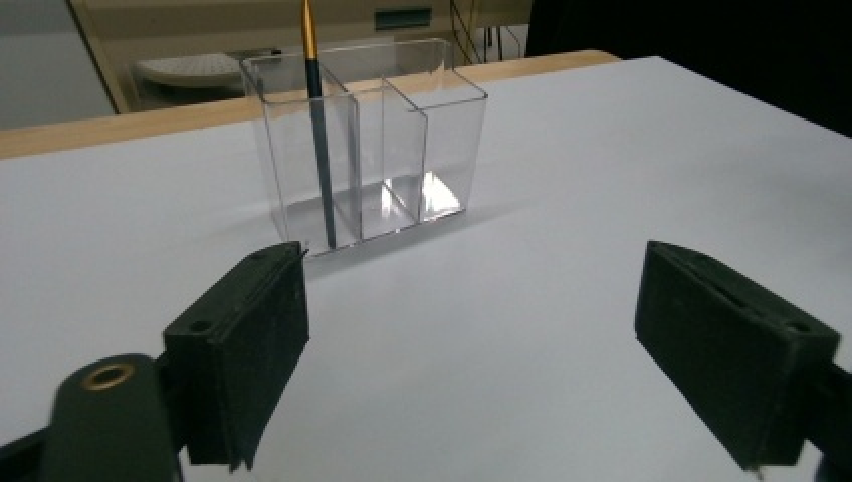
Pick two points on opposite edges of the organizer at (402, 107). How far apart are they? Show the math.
Physical span ≈ 11.4 cm
Edges: (357, 49), (396, 232)
Span in the image = √((396 - 357)² + (232 - 49)²) = 187 px
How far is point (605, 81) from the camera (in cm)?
52.8
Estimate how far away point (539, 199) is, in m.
0.331
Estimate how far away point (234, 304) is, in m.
0.072
